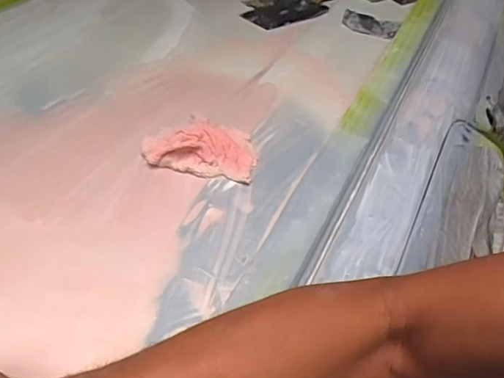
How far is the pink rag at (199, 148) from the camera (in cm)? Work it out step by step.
Opposite edges: (144, 139), (256, 164)
Real span ≈ 14.1 cm
Span in the image = sqrt((256 - 144)^2 + (164 - 139)^2) = 115 px
Focal length ≈ 450 px
Distance from the camera = focal length * real span / span in the image = 450 * 14.1 / 115 = 55.2 cm
